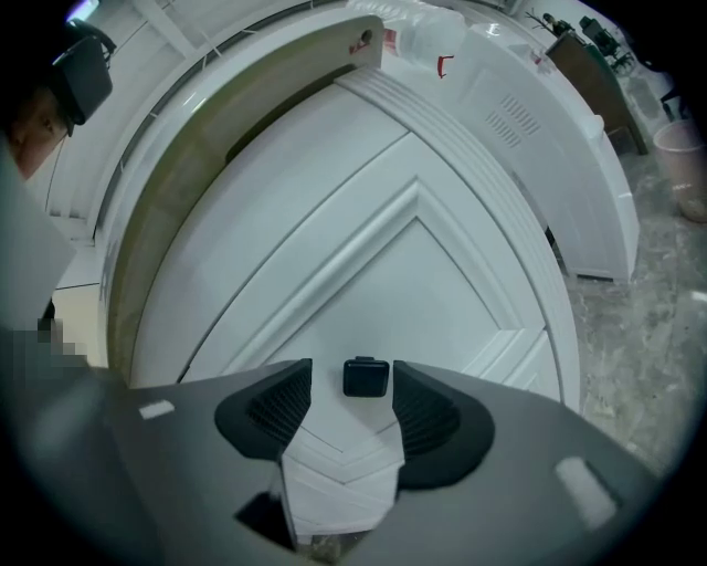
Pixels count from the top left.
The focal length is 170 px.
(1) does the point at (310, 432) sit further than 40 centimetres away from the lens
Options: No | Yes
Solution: No
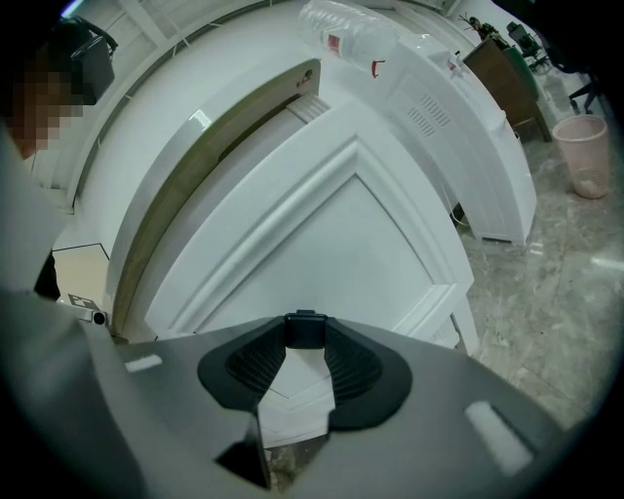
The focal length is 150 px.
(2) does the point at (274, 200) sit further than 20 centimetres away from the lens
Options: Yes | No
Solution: No
